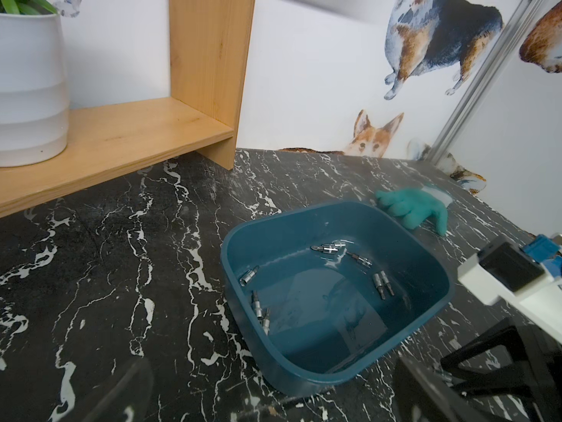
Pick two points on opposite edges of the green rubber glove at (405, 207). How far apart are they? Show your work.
Physical size ≈ 13.6 cm
Edges: (378, 202), (447, 215)
Size in the image = √((447 - 378)² + (215 - 202)²) = 70 px
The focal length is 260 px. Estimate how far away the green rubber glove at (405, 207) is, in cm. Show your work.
Depth = focal length · physical size / size in the image = 260 · 13.6 / 70 = 50.5 cm
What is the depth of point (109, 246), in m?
0.296
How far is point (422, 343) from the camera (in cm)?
29.8
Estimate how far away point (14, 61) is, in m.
0.195
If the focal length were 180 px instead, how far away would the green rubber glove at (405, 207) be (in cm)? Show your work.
Depth = focal length · physical size / size in the image = 180 · 13.6 / 70 = 35.0 cm
